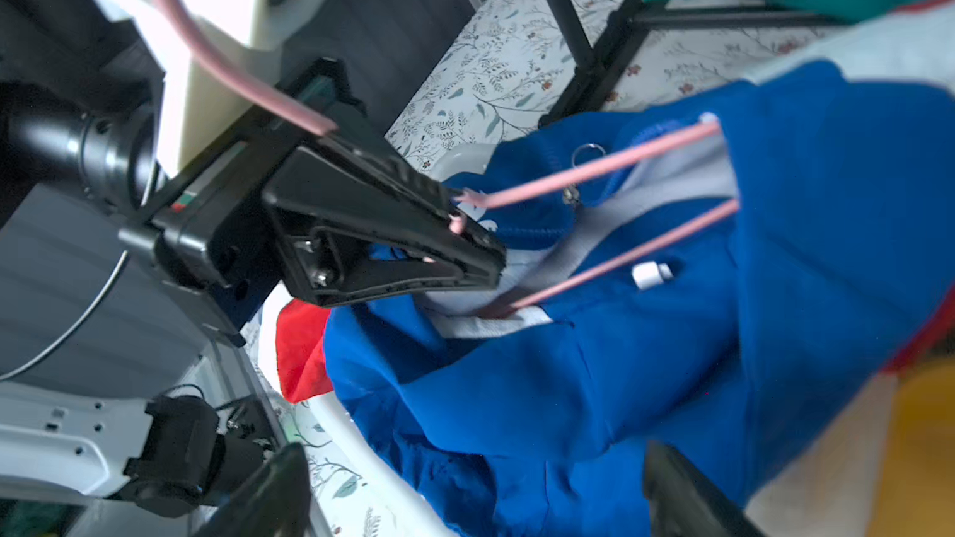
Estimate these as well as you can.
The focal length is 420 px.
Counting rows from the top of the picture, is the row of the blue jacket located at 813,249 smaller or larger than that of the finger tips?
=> smaller
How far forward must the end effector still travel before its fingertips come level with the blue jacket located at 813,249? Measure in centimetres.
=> 4.8
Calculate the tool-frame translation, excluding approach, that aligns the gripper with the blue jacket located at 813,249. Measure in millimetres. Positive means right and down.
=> 97, -26
